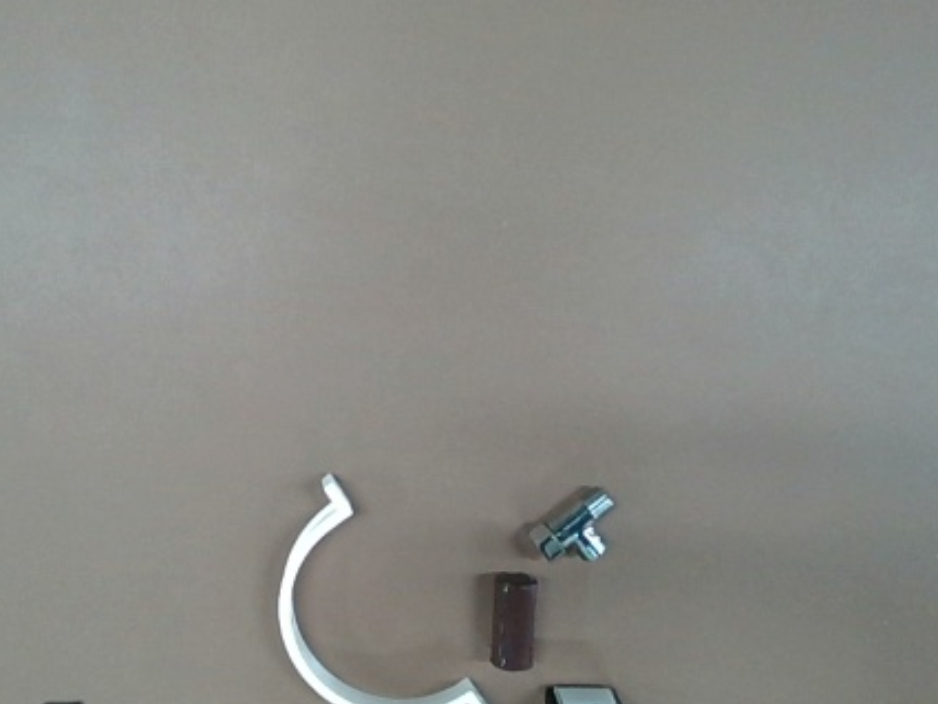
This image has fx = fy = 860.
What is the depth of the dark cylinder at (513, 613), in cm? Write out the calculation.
Real size ≈ 6.6 cm
Edge pixels: (511, 670), (516, 573)
Size in pixels = sqrt((516 - 511)^2 + (670 - 573)^2) = 97 px
Depth = focal length * real size / size in pixels = 860 * 6.6 / 97 = 58.5 cm
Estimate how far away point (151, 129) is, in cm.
53.9
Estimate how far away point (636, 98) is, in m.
0.550
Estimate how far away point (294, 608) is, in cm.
58.9
